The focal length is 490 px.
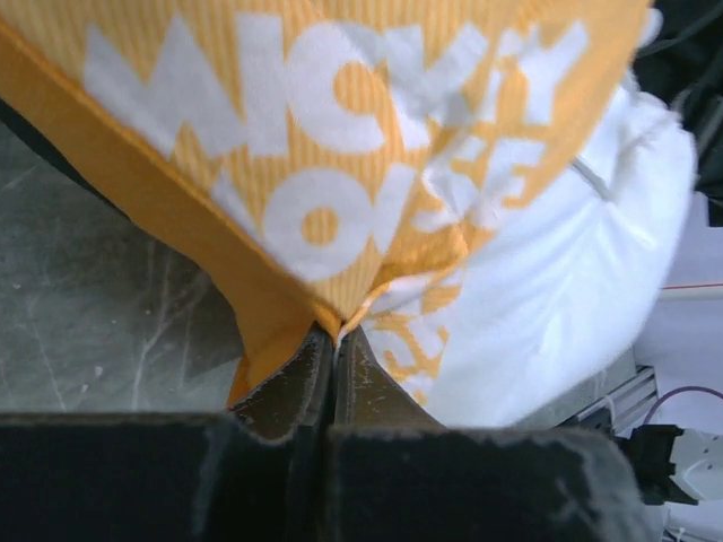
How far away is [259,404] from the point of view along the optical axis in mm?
84

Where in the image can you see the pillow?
(565, 272)

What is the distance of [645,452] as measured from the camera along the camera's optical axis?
58.3 centimetres

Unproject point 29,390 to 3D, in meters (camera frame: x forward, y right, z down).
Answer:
(0.297, -0.203, 0.073)

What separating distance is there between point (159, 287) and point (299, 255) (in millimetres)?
253

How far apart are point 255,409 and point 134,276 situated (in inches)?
11.55

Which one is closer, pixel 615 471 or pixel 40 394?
pixel 615 471

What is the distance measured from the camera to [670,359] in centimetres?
84.0

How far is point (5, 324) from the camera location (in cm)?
29.1

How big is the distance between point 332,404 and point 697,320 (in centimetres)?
90.2

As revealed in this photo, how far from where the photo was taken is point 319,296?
13.5 cm

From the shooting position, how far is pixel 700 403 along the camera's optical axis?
2.649 feet

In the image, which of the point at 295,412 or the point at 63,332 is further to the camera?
the point at 63,332

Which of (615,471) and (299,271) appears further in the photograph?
(299,271)

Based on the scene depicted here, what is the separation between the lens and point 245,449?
39 millimetres

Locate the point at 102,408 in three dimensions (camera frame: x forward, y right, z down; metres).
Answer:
(0.321, -0.171, 0.091)

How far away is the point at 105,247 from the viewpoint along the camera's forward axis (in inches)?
12.94

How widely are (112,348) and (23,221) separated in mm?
96
